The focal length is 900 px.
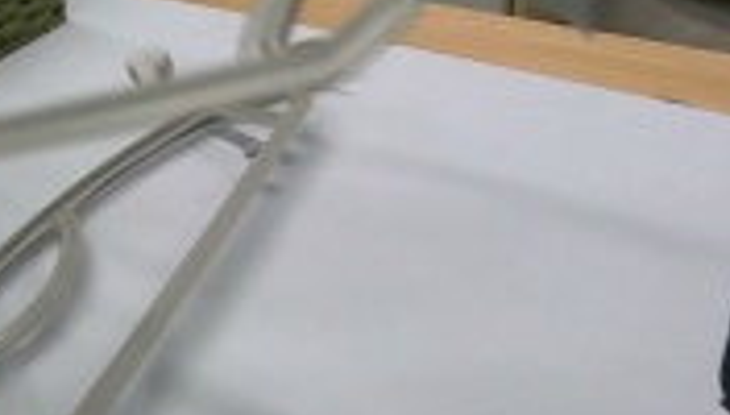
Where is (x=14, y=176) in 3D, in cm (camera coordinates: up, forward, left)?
(1.6, 44.0, 17.9)

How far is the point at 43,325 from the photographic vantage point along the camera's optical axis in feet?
1.146

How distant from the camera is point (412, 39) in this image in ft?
1.850

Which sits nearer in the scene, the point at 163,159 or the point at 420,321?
the point at 420,321

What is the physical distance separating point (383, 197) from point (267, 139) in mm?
60

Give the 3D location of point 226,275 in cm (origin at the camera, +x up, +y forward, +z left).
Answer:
(-2.8, 37.3, 5.9)

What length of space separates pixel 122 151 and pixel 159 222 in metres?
0.053

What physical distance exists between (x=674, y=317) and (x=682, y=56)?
0.757ft

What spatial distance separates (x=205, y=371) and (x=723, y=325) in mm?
184

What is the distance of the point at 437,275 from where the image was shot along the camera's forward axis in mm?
367

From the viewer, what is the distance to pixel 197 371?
330mm

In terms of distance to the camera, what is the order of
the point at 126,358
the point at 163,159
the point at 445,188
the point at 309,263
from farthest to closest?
the point at 163,159 > the point at 445,188 > the point at 309,263 > the point at 126,358

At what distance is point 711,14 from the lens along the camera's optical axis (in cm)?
181.4

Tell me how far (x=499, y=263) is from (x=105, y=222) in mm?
176

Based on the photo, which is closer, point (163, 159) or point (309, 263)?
point (309, 263)

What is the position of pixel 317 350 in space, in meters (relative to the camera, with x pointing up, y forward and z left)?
(-0.053, 0.337, 0.019)

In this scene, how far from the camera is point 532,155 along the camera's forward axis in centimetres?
43.1

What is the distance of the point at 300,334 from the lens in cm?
34.4

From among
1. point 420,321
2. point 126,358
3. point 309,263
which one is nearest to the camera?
point 126,358

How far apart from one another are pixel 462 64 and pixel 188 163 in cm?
16.3

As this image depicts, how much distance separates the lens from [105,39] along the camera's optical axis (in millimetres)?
559

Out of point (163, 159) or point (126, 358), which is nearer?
point (126, 358)

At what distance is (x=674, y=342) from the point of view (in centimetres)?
33.5
